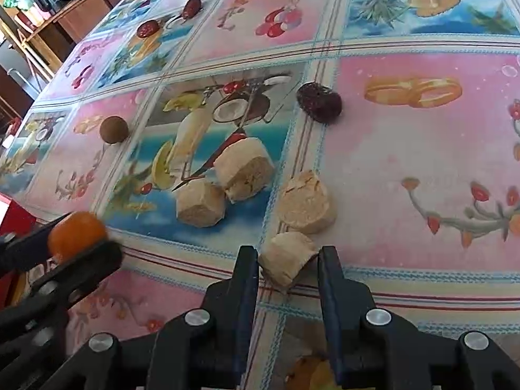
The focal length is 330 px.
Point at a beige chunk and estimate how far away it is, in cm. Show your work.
Position in the image: (242, 168)
Edge pixels: (219, 181), (269, 156)
Size in pixels = √((269 - 219)² + (181 - 156)²) = 56 px
Real size ≈ 2.6 cm
Distance from the camera = focal length × real size / size in pixels = 330 × 2.6 / 56 = 15.3 cm
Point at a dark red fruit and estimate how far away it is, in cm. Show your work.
Position in the image: (318, 101)
Edge pixels: (311, 117), (326, 87)
Size in pixels = √((326 - 311)² + (117 - 87)²) = 34 px
Real size ≈ 1.7 cm
Distance from the camera = focal length × real size / size in pixels = 330 × 1.7 / 34 = 16.5 cm
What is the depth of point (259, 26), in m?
0.25
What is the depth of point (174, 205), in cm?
17.4
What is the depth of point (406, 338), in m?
0.07
